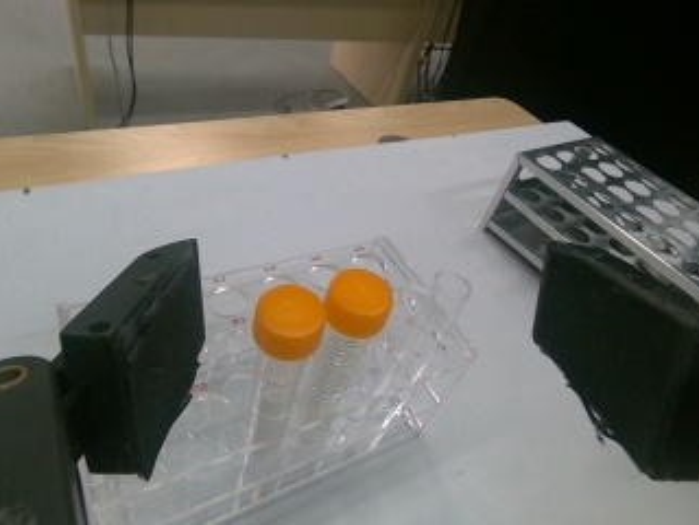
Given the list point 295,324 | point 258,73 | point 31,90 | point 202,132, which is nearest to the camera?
point 295,324

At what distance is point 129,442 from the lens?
0.066m

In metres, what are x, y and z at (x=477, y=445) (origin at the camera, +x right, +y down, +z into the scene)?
(0.068, 0.098, 0.259)

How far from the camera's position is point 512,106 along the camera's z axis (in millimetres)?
662

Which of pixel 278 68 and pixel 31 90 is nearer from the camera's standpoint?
pixel 31 90

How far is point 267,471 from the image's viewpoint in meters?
0.211

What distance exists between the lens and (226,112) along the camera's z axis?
69.91 inches

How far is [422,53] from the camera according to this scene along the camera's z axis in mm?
1825

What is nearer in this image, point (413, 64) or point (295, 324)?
point (295, 324)

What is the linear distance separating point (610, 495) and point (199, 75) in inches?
81.18

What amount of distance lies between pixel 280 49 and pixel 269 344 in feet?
8.097

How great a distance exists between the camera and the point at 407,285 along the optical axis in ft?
0.746

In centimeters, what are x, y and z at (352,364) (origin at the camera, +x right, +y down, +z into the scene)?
(0.1, 3.5, 16.5)

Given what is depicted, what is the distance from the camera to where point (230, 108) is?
1.812 metres

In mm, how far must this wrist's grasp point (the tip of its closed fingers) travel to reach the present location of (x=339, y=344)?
49

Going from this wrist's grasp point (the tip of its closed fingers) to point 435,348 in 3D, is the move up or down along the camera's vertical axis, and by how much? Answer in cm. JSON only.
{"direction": "down", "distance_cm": 3.5}

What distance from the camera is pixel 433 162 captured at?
1.521ft

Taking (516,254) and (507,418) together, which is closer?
(507,418)

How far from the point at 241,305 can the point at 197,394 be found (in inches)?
1.73

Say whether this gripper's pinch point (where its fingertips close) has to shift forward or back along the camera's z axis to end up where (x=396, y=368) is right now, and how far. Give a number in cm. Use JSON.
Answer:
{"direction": "forward", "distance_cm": 8.1}

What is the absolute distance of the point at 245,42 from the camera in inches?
90.43

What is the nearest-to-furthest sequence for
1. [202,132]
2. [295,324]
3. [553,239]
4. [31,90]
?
[295,324] < [553,239] < [202,132] < [31,90]

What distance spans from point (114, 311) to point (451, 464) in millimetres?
222

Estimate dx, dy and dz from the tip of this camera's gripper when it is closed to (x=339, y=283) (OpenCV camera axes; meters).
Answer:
(-0.006, 0.004, 0.037)

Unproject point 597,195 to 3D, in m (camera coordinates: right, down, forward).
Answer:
(0.169, -0.046, 0.334)

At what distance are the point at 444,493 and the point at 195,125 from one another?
0.383m

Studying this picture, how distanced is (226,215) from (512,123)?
1.415 feet
